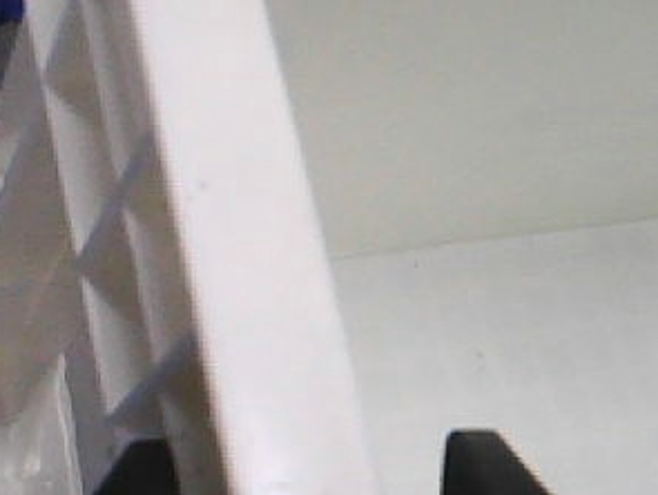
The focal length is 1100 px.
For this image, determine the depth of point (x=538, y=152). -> 33.2 cm, roughly.
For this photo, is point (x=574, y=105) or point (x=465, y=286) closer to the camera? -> Closer: point (x=574, y=105)
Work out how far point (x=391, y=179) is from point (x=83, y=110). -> I get 16.6 cm.
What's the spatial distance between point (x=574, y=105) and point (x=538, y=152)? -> approx 2.8 cm
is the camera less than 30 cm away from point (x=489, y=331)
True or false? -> false
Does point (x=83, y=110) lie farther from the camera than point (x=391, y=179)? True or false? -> false
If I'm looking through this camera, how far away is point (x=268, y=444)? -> 10.2 cm.
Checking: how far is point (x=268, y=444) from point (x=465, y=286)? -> I get 28.1 cm.
